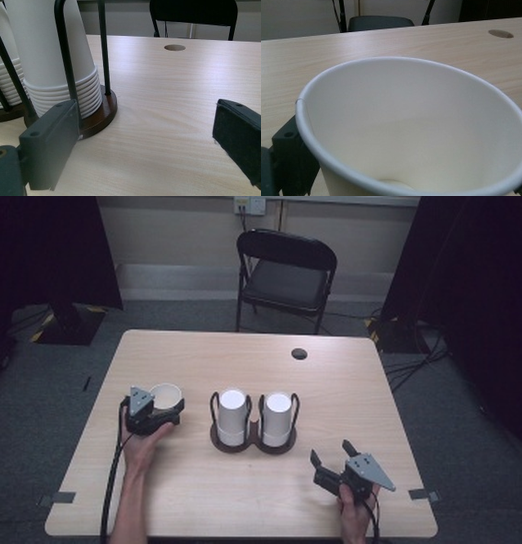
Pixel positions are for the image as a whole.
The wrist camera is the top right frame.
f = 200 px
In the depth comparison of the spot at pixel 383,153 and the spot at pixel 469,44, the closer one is the spot at pixel 383,153.
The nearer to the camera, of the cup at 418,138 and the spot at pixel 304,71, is the cup at 418,138.
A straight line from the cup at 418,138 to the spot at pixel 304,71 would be 204 mm long.
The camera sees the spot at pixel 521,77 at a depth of 281 mm.
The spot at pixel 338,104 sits 87 mm from the camera.
